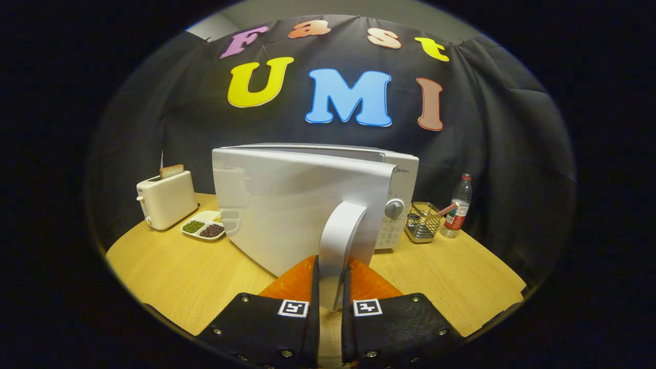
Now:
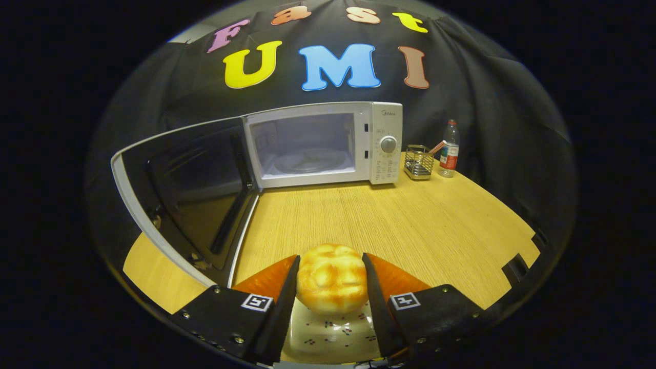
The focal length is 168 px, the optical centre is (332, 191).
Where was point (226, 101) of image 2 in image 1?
[227, 118]
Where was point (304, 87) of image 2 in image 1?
[308, 118]
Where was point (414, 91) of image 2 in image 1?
[426, 134]
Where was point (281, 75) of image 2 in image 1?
[286, 99]
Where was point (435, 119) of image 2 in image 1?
[444, 167]
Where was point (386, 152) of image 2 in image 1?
[390, 217]
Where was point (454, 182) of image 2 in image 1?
[456, 243]
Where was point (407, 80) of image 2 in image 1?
[420, 120]
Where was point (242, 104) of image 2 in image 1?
[243, 125]
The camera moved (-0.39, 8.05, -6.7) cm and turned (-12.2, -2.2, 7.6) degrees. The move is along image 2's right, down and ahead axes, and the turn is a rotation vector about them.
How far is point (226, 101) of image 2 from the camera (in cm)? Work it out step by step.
Same point in image 1: (227, 118)
Lens distortion: too large to triangulate
Depth by eye ≈ 54.8 cm
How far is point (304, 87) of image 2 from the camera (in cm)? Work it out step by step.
Same point in image 1: (308, 118)
Lens distortion: too large to triangulate
Depth by eye ≈ 57.5 cm
